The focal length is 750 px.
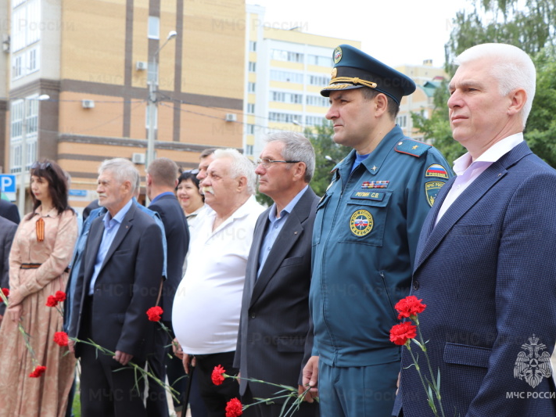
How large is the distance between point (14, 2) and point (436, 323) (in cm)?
5184

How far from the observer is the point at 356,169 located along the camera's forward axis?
3573 mm

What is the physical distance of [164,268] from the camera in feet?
19.1

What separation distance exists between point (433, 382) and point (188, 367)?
2.90 m

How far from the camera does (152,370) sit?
5.70 metres

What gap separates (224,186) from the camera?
16.5ft

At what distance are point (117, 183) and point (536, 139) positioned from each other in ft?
62.2

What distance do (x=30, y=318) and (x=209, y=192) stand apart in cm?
239

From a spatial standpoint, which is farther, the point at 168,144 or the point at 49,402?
the point at 168,144

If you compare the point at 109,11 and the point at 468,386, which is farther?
the point at 109,11

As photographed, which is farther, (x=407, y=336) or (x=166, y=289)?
(x=166, y=289)

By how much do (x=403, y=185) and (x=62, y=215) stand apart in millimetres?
4149

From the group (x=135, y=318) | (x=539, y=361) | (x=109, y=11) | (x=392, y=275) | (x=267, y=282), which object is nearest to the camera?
(x=539, y=361)

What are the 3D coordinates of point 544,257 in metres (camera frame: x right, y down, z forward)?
(0.83, 0.15, 2.34)

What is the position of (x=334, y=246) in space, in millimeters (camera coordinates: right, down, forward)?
(254, 170, 3390)

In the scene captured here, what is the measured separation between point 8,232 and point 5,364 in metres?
1.46

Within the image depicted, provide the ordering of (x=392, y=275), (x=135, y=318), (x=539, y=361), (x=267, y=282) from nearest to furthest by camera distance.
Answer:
(x=539, y=361)
(x=392, y=275)
(x=267, y=282)
(x=135, y=318)

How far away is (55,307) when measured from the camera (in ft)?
20.7

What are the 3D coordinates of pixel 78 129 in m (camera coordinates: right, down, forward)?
(-12.34, -4.89, 46.47)

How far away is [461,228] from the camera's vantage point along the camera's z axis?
8.38 ft

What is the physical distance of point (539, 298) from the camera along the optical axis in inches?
91.5

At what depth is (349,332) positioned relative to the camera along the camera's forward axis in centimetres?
330

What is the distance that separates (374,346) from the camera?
3266 mm
